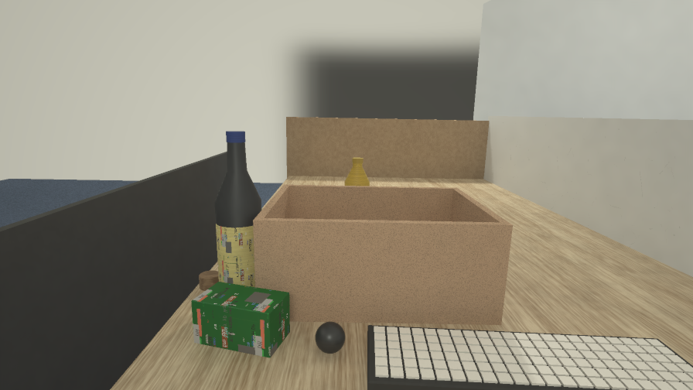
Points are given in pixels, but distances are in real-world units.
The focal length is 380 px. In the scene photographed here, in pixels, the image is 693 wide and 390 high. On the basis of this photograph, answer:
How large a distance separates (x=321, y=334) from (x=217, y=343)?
15.3 cm

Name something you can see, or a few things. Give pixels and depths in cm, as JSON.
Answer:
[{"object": "ball", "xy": [330, 337], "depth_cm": 52.4}, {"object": "cylinder", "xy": [208, 279], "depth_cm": 71.7}, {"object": "keyboard", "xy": [519, 361], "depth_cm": 50.6}, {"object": "bottle", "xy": [236, 216], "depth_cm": 61.2}]

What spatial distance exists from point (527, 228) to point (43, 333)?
1.227 meters

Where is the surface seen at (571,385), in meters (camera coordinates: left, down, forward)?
(-0.273, 0.231, 0.464)

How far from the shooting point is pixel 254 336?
52.9 cm

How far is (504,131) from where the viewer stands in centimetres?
180.3

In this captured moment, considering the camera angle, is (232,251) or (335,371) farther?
(232,251)

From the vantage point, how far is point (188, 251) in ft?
4.741

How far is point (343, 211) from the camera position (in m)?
0.880

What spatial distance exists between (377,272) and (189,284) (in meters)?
1.098

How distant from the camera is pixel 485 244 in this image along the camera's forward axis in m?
0.596

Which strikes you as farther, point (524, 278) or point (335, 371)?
point (524, 278)

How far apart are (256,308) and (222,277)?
0.143m

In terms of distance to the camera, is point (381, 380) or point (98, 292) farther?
point (98, 292)

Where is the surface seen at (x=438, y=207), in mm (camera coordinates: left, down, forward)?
(-211, 29, 879)

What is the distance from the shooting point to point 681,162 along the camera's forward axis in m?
0.865

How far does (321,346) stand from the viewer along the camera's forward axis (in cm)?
52.7

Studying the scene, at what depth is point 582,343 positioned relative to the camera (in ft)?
1.799
